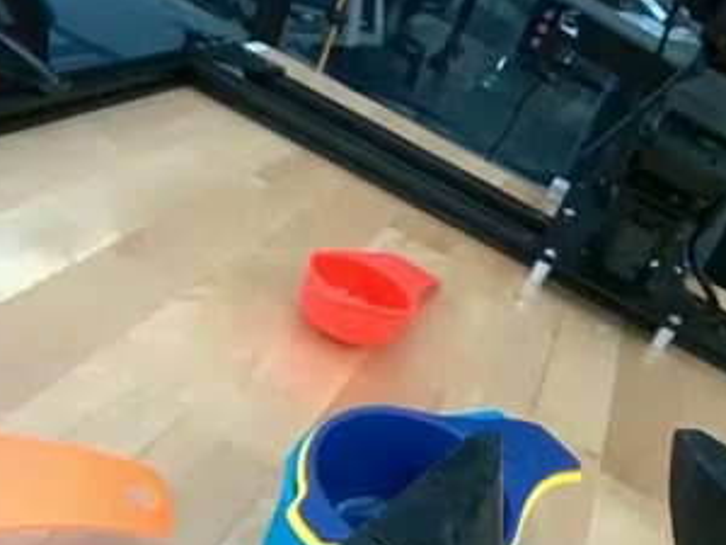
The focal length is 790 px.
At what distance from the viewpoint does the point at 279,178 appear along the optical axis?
0.569 meters

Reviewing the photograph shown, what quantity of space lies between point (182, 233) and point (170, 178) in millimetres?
63

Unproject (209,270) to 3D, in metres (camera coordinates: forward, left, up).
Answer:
(0.446, 0.080, 0.000)

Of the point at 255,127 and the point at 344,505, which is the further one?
the point at 255,127

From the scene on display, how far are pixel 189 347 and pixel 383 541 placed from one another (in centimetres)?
32.7

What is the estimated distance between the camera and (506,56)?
3.323 m

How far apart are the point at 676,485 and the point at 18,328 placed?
0.325 meters

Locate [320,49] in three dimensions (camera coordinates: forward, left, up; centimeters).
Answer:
(255.9, 11.7, 69.2)

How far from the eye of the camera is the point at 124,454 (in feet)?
1.056

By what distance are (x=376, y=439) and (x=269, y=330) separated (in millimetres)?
140

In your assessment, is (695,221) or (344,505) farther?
(695,221)

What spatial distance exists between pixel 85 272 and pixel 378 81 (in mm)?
3267

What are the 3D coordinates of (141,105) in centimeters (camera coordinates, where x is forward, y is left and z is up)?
(58.3, 14.7, 11.3)

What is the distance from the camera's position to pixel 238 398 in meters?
0.369

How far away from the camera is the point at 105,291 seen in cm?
40.1

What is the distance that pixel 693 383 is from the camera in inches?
20.99

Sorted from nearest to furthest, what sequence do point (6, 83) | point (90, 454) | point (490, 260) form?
point (90, 454)
point (6, 83)
point (490, 260)

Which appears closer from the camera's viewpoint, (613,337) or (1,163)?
(1,163)

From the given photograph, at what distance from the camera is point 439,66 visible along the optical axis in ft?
11.278

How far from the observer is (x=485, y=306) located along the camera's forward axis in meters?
0.520

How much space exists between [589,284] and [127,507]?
39.4 centimetres

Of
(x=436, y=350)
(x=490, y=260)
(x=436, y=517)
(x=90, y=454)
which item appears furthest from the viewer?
(x=490, y=260)

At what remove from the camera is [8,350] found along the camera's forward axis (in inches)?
13.73
